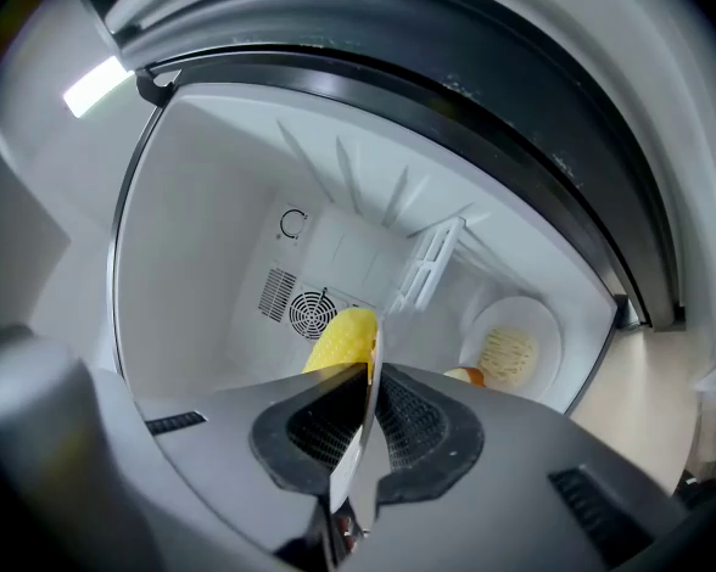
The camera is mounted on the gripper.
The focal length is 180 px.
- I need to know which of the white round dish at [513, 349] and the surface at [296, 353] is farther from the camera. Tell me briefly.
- I'd go with the surface at [296, 353].
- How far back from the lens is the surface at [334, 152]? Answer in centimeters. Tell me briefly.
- 9.6 cm.
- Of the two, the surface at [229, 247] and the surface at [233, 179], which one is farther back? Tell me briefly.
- Probably the surface at [229, 247].
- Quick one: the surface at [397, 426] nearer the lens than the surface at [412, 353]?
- yes
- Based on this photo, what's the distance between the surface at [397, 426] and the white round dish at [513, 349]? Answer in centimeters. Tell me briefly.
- 16.8 cm
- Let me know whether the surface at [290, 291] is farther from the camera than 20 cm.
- yes
